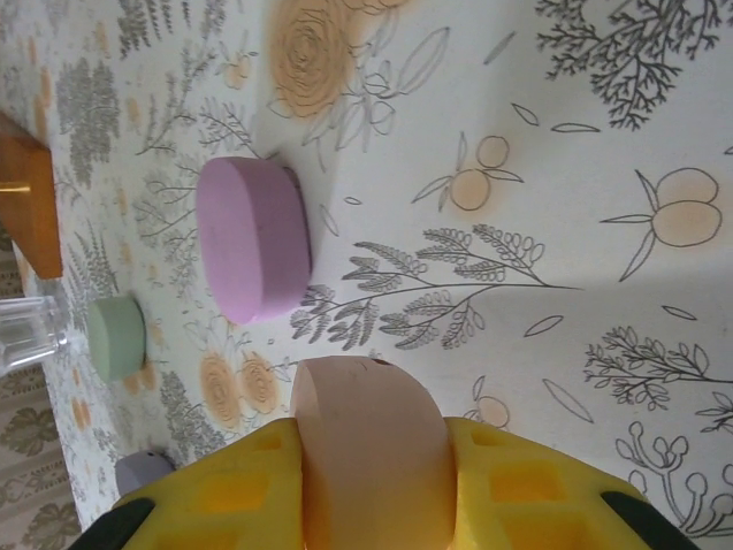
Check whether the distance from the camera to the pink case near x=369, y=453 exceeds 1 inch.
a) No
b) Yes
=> b
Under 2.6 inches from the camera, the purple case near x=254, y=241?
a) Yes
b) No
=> b
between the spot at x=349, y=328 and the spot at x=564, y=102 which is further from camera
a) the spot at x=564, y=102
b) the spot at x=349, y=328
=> b
